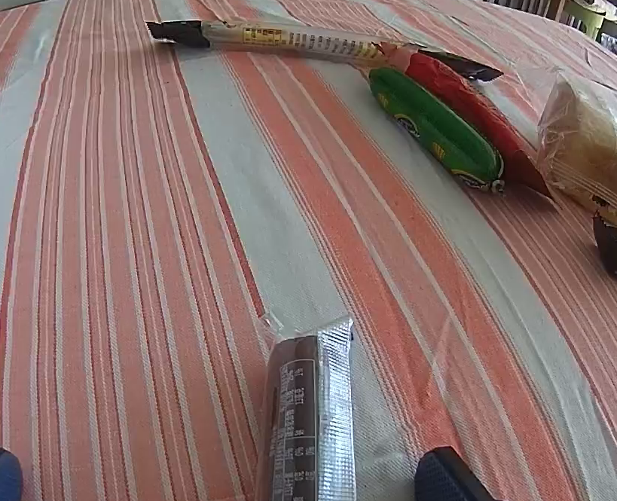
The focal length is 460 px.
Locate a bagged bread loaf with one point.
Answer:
(609, 151)

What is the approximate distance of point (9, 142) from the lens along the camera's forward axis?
188 millimetres

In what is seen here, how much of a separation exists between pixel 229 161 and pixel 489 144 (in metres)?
0.12

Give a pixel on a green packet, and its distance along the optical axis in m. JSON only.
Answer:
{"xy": [436, 132], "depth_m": 0.209}

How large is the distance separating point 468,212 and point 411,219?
3.1 cm

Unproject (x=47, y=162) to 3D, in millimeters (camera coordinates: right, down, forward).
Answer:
(-111, -42, 178)

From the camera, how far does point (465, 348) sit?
0.465 ft

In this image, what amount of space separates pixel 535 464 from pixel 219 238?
0.13m

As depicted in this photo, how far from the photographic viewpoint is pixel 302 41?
10.80 inches

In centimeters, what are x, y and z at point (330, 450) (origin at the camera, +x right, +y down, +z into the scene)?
(0.6, 4.3, 9.5)

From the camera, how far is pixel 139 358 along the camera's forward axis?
0.12m

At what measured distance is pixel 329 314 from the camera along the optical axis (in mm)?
142

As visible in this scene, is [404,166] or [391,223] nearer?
[391,223]

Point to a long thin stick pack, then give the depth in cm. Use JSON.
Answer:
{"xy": [285, 38], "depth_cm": 27.3}

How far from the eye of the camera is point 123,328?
127 mm

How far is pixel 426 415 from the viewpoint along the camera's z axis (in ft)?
0.40

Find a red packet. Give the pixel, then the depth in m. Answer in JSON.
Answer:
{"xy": [474, 110], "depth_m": 0.211}

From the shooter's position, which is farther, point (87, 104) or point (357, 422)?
point (87, 104)

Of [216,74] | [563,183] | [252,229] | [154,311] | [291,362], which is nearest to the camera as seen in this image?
[291,362]

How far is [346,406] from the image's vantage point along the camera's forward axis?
0.11 meters
